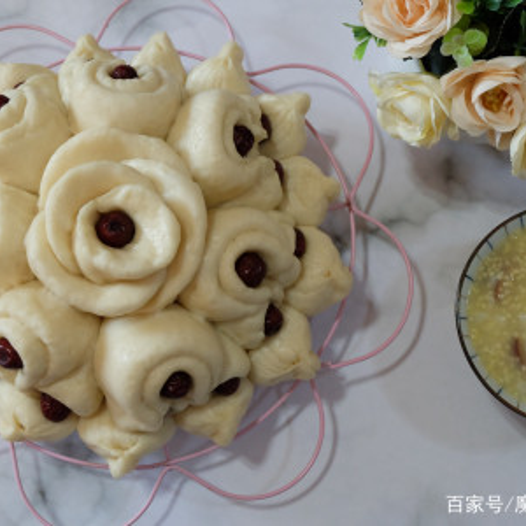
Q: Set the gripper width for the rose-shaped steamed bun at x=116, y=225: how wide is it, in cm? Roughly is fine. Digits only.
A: 9
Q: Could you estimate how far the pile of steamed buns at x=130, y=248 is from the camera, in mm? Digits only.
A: 594
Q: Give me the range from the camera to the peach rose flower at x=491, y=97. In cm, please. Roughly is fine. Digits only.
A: 67
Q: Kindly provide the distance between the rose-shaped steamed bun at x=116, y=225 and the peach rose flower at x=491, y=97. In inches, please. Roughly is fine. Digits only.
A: 9
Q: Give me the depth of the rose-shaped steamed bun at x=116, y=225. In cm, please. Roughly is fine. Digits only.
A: 59
